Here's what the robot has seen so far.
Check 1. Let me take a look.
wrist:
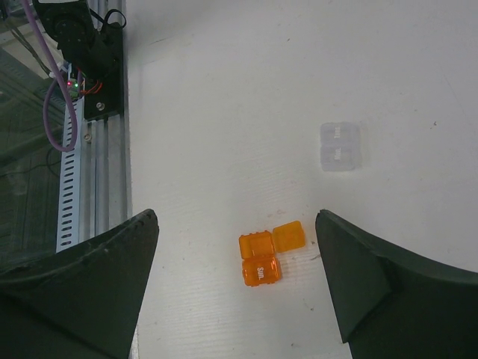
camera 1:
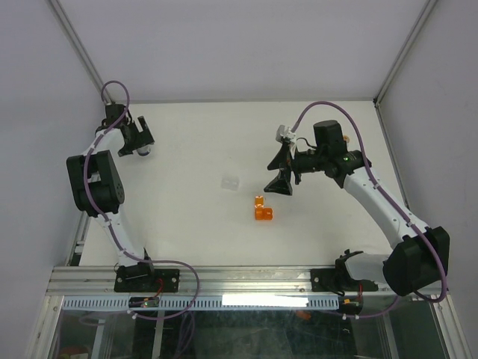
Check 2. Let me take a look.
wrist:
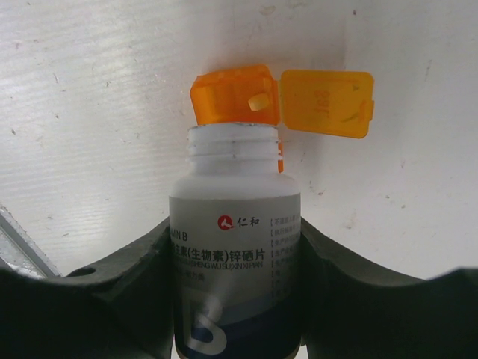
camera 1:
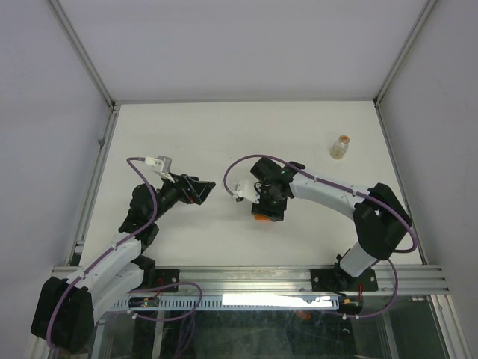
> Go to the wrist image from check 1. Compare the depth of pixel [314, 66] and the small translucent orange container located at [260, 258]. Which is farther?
Farther: pixel [314, 66]
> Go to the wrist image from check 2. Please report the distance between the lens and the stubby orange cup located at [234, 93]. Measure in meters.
The stubby orange cup located at [234, 93] sits about 0.127 metres away.
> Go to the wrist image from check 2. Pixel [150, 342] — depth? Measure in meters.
I'd say 0.083 metres.
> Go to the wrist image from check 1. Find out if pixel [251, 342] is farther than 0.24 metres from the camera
yes
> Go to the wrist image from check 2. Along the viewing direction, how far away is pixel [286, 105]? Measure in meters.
0.130 metres, roughly.
